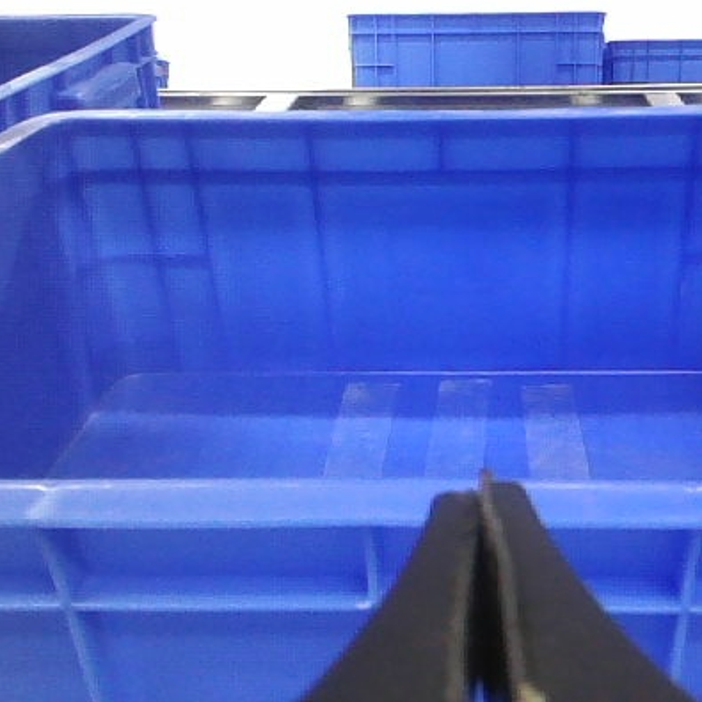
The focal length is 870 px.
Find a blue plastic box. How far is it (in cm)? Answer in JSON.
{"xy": [400, 50], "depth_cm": 128.8}
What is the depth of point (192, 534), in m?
0.184
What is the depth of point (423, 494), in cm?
17.7
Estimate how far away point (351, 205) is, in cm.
46.2
